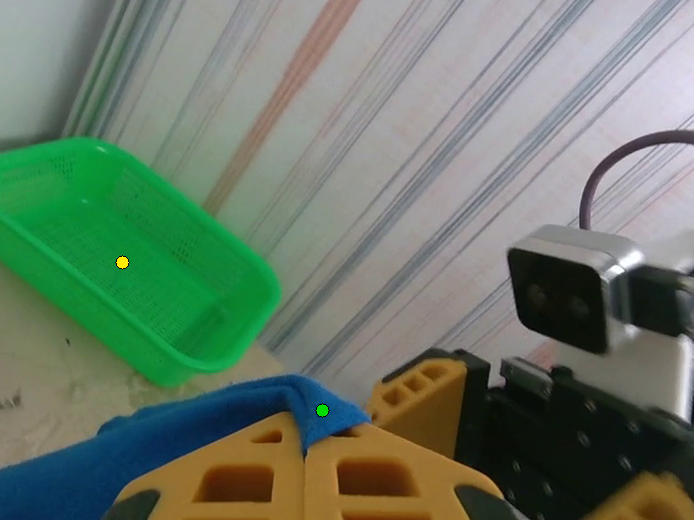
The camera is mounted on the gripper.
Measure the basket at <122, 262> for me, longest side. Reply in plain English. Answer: It's 38 cm long.
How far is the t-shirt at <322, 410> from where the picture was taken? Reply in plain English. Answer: 8 cm from the camera.
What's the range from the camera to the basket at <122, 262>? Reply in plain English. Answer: It's about 69 cm away.
